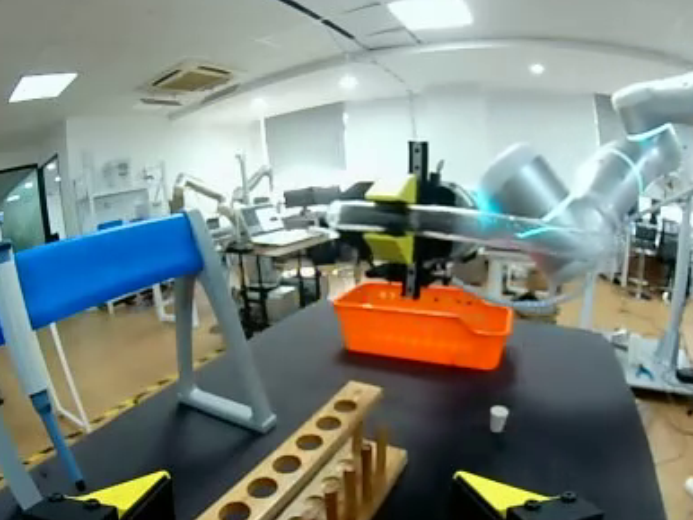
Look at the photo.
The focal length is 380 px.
* **closer: the spot at [525, 192] or the spot at [541, 137]:** spot at [525, 192]
* **closer: the spot at [521, 178] or the spot at [97, 400]:** spot at [521, 178]
* **closer: the spot at [508, 355] or the spot at [148, 253]:** spot at [148, 253]
* **3D distance between the spot at [521, 178] and the spot at [144, 472] (inches):** 22.2
* **depth reading for the spot at [144, 472] (inches):** 13.1
* **straight-line distance the spot at [508, 355] to the spot at [97, 400] (inches):** 91.2
